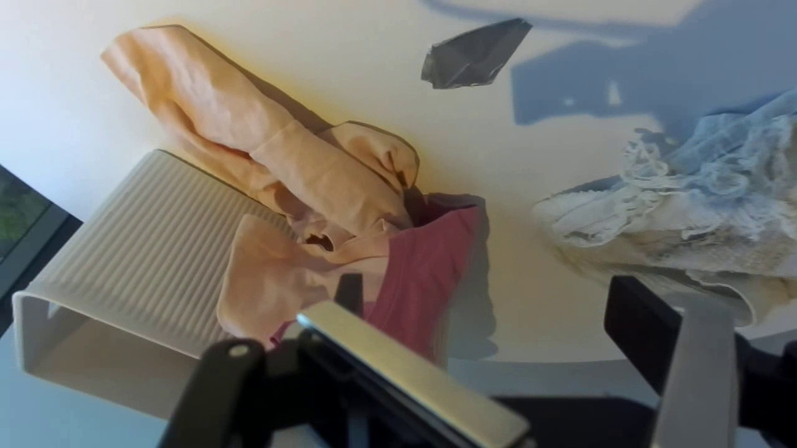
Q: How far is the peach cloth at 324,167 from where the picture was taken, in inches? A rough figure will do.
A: 13 inches
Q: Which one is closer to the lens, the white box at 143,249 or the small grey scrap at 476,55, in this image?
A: the small grey scrap
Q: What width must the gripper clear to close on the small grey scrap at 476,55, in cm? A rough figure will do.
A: 4 centimeters
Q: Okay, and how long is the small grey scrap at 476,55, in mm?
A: 66 millimeters
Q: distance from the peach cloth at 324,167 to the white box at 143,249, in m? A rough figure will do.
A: 0.17 meters
